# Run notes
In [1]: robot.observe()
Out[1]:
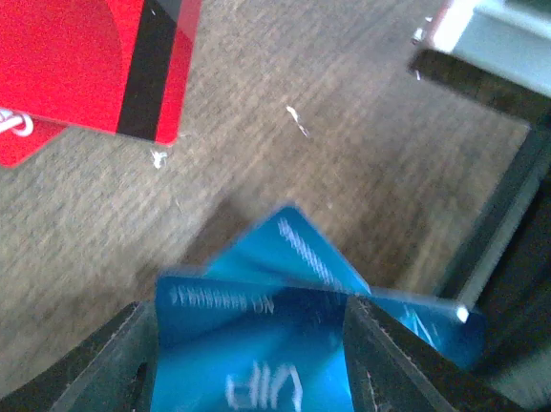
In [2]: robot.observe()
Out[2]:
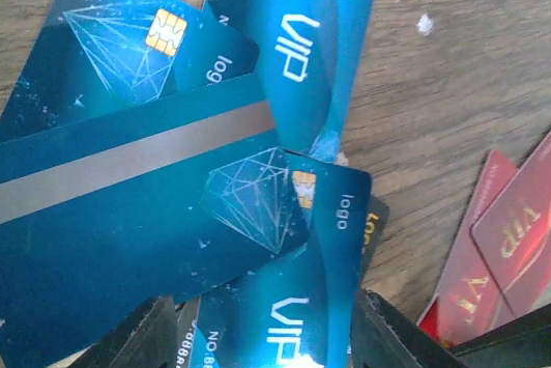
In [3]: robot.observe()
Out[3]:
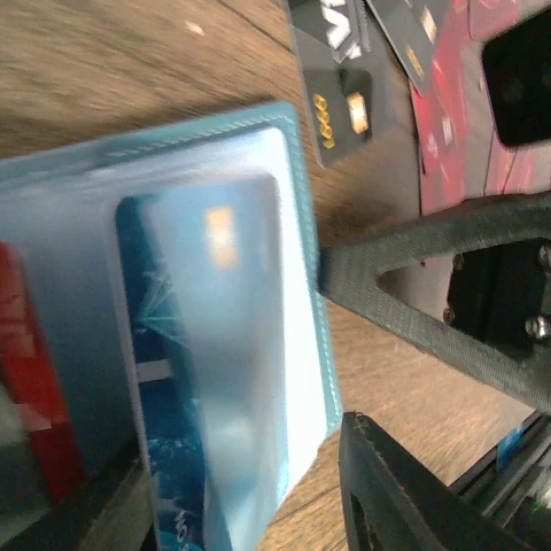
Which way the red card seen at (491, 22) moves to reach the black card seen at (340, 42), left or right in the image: left.
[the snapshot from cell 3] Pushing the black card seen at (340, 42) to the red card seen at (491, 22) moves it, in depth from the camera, farther
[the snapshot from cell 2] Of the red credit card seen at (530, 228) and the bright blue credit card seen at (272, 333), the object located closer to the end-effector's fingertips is the bright blue credit card.
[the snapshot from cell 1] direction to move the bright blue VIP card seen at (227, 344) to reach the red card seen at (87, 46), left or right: left
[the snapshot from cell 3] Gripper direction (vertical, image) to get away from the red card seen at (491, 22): down.
